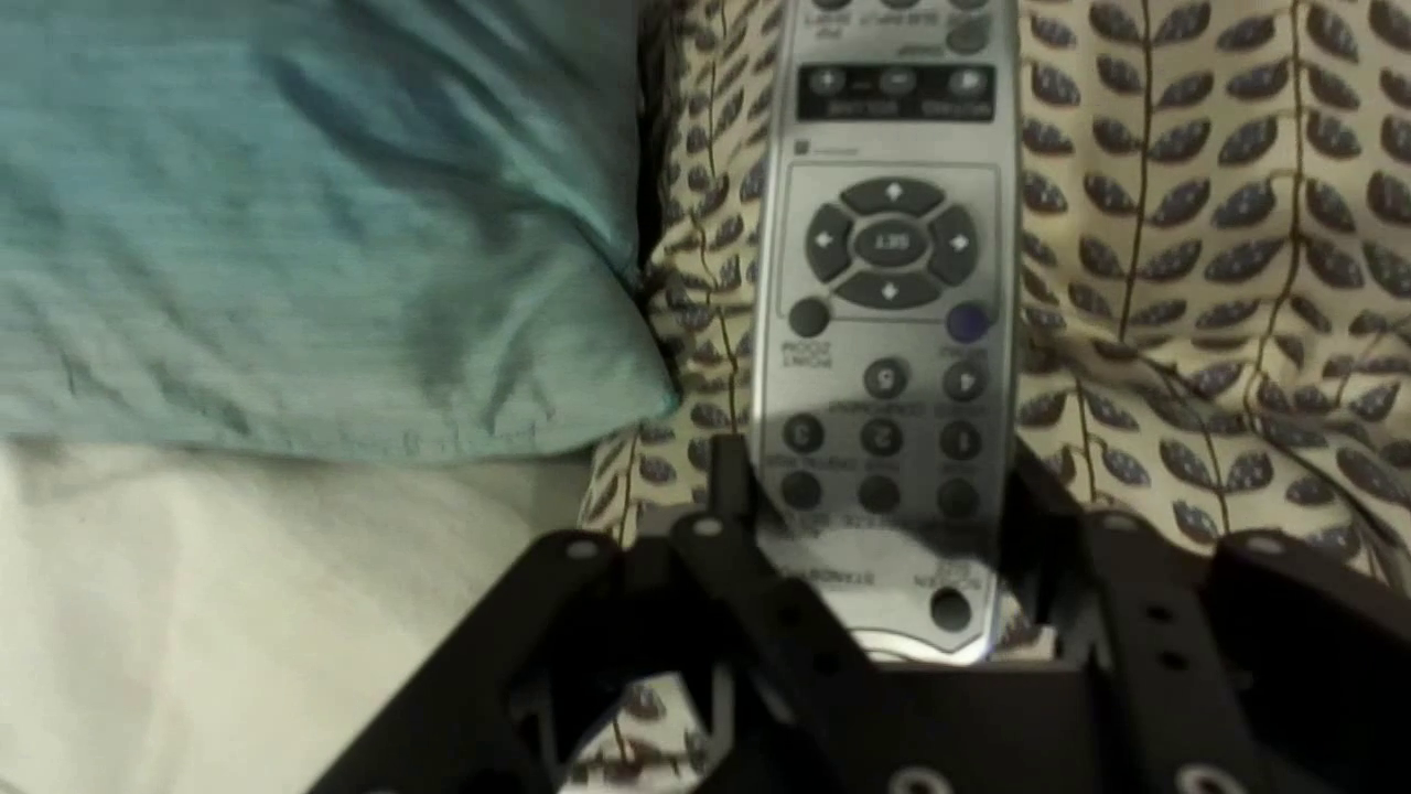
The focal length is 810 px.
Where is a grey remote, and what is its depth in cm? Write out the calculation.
Position in the image: (889, 224)
Edges: (756, 324), (1015, 333)
Size in the image = √((1015 - 756)² + (333 - 324)²) = 259 px
Actual size ≈ 4.7 cm
Distance from the camera = focal length · actual size / size in the image = 810 · 4.7 / 259 = 14.7 cm
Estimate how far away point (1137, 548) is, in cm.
11.8
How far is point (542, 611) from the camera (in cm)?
10.3
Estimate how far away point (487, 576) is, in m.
0.315
